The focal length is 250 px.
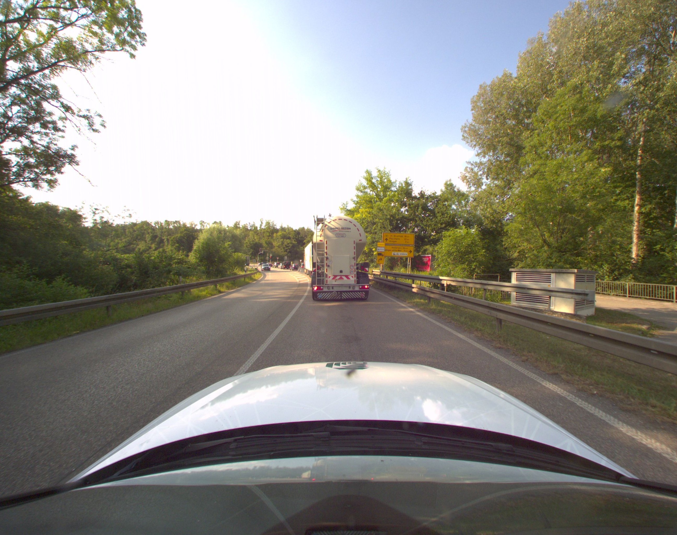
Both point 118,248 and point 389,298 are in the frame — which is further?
point 118,248

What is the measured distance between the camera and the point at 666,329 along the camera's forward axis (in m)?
8.76

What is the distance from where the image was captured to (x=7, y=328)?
5493mm

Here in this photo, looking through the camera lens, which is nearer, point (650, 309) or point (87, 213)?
point (650, 309)

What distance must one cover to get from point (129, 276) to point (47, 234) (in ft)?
22.9

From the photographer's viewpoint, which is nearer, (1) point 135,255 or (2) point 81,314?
(2) point 81,314

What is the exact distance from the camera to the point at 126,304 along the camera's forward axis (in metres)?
8.30

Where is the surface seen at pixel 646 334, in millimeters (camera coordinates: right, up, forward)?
(9352, -2086, 7811)

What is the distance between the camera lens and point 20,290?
8.79 metres

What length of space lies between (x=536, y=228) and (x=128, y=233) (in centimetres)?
2938

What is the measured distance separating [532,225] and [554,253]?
8.04ft

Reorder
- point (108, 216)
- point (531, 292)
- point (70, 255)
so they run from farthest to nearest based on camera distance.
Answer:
point (108, 216)
point (70, 255)
point (531, 292)

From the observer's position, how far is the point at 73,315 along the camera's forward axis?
22.3ft

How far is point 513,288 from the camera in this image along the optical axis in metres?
8.99

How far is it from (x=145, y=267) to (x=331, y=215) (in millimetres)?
17544

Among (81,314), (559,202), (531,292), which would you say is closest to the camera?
(81,314)

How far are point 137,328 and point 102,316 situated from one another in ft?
5.19

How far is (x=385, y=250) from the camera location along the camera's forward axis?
2145 cm

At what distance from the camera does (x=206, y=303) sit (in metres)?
10.8

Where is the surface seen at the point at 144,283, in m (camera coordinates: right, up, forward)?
(-15.16, -1.31, 19.35)

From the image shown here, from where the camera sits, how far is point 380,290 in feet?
48.6

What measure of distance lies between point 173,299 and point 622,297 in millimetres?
26804

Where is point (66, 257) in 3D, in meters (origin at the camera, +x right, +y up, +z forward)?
(-17.74, 0.54, 16.26)
